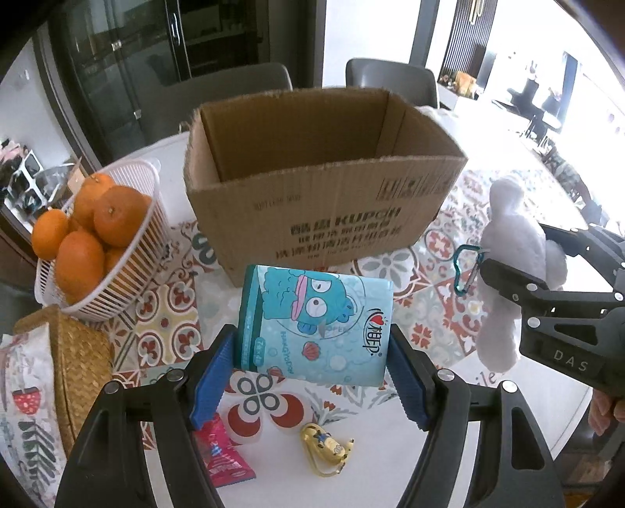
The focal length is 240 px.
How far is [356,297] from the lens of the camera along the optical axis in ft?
0.347

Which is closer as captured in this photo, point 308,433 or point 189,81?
point 308,433

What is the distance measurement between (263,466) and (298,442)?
1.83 inches

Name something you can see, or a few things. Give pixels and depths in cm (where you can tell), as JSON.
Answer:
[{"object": "teal heart carabiner", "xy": [467, 270]}, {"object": "blue cartoon tissue pack", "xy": [313, 321], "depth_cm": 10.3}, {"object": "woven mat", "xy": [78, 364]}, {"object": "open cardboard box", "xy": [324, 203], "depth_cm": 17.5}, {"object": "pink packet", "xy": [223, 453], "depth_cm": 15.6}, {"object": "yellow keychain toy", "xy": [328, 449], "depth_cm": 16.4}]

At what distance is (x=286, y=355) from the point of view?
10.1 centimetres

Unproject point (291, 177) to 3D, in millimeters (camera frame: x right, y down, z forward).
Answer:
(-11, -55, 143)

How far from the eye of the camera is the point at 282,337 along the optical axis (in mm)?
102

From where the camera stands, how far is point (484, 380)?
0.210m

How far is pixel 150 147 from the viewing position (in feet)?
1.370

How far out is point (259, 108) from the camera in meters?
0.216

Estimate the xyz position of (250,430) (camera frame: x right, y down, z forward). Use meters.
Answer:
(-0.058, 0.162, 0.191)

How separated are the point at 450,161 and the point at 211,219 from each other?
0.193 metres

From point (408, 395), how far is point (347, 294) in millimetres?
51

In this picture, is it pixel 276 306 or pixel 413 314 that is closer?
pixel 276 306

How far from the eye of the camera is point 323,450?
165mm

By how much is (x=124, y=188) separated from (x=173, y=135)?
1.137 ft

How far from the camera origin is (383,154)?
301mm
